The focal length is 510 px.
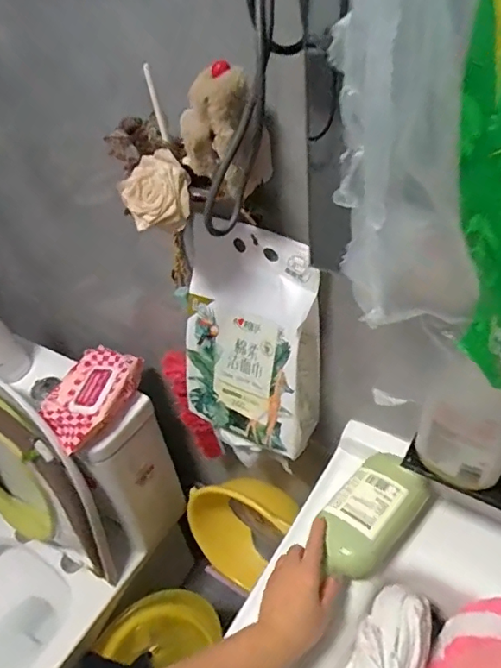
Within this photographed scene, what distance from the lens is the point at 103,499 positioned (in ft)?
2.992

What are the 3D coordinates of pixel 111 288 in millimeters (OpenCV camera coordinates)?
(-312, -102, 1138)

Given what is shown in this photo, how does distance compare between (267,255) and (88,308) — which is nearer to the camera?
(267,255)

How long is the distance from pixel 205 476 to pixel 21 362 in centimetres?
41.0

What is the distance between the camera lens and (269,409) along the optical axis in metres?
0.690

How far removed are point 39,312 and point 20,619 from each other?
0.684 metres

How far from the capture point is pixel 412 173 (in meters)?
0.282

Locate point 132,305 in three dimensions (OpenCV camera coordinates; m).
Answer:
(-0.266, -0.063, 1.139)

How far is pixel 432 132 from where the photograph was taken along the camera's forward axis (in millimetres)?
255

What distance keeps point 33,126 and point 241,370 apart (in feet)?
2.204

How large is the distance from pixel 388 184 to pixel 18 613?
1.245 m

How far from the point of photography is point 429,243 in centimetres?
30.8

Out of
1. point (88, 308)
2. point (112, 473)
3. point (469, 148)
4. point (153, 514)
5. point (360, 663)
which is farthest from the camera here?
point (88, 308)

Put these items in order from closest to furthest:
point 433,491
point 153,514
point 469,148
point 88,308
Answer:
point 469,148 < point 433,491 < point 153,514 < point 88,308

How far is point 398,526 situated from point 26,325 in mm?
887

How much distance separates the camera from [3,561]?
3.709 feet

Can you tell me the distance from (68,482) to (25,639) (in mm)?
544

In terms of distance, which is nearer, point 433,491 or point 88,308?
point 433,491

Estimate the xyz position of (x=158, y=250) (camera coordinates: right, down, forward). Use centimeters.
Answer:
(-20.3, -18.4, 111.5)

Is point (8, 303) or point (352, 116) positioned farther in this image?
point (8, 303)

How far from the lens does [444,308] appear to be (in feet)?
1.076

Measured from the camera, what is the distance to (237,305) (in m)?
0.659

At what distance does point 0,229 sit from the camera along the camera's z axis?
3.388 feet
